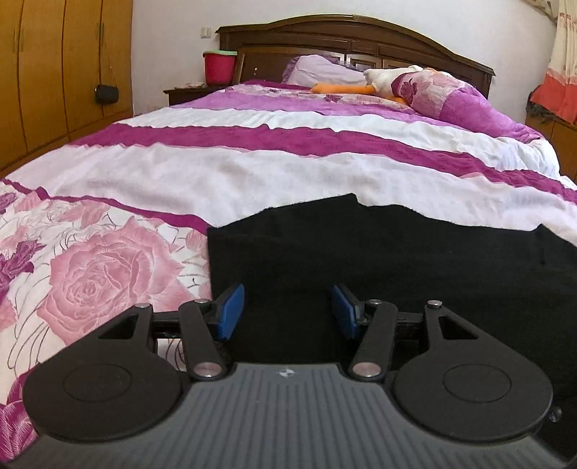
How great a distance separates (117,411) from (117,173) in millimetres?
325

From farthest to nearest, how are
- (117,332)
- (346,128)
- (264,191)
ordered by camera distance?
(346,128), (264,191), (117,332)

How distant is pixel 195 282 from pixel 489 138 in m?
0.720

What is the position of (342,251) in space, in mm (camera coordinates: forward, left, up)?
(178, -36, -17)

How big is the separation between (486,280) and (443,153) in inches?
15.11

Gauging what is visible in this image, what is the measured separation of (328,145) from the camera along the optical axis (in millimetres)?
415

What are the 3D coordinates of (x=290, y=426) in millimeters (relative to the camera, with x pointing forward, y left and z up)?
(43, 0, -39)

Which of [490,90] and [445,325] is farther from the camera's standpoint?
[490,90]

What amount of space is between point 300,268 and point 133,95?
2615 millimetres

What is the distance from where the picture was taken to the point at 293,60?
1.566 m

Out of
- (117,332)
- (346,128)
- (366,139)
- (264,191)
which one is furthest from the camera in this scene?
(346,128)

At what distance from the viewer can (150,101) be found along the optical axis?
6.566 ft

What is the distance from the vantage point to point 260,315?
0.139m

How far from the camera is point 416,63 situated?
1515 mm

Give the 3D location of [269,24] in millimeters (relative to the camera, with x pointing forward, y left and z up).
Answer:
(1527, 128, 1436)

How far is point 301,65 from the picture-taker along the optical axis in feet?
5.058

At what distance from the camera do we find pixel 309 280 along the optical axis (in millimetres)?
155

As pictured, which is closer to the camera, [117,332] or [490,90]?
[117,332]

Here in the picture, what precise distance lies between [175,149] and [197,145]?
1.78 inches

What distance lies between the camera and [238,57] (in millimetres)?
1638

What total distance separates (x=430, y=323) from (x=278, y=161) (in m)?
0.271

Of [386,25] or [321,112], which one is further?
[386,25]

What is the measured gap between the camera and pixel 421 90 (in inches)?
34.14
